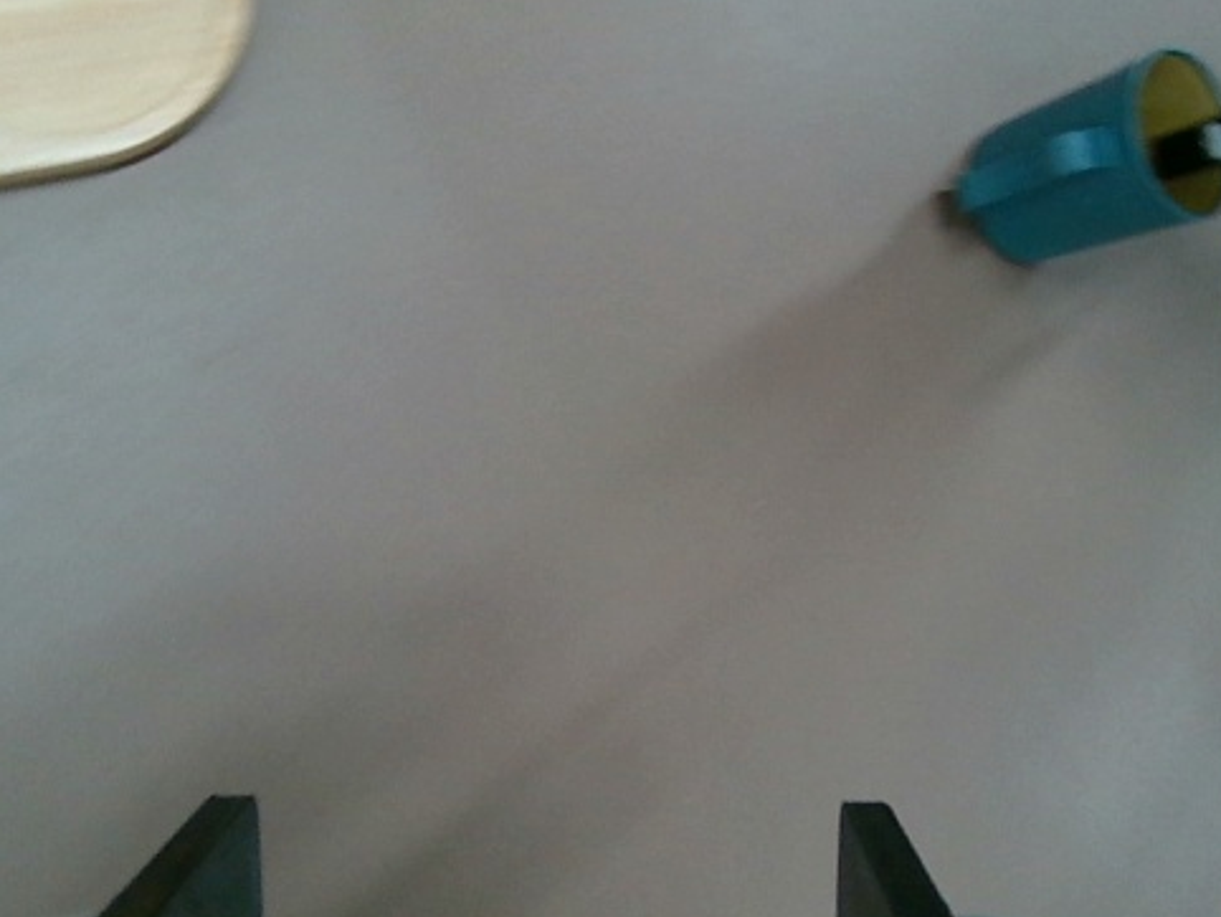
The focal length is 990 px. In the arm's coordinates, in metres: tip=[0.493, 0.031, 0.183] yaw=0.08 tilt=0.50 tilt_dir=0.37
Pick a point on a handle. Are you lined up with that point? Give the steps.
Handle: at (1075, 153)
Spot straight below the gripper: (322, 661)
Gap right in the picture ~ 0.307 m
Gap up in the picture ~ 0.200 m
Picture right, in the arm's axes = (cos(yaw), sin(yaw)) = (cos(0.08), sin(0.08)) = (0.997, 0.080)
Picture up, in the arm's axes = (-sin(yaw), cos(yaw)) = (-0.080, 0.997)
Move = gap right * picture right + gap up * picture up = 0.307 * (0.997, 0.080) + 0.200 * (-0.080, 0.997) = (0.290, 0.224) m
Target = tip + move = (0.493, 0.031) + (0.290, 0.224) = (0.783, 0.255) m
Distance to move = sqrt(0.290**2 + 0.224**2) = 0.366 m
Lined up (within 0.02 m)? 0.366 >= 0.02, so no
